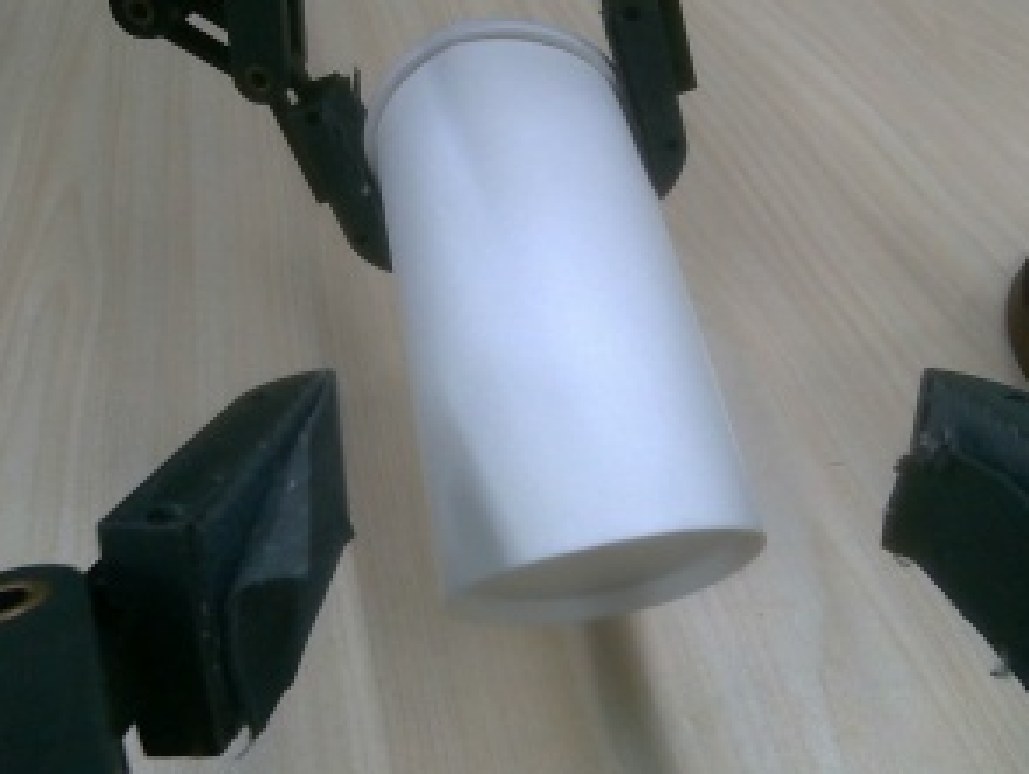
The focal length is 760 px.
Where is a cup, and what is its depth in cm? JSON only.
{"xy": [596, 520], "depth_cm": 10.0}
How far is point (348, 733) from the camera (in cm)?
16.4
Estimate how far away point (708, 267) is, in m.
0.242
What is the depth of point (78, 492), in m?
0.200
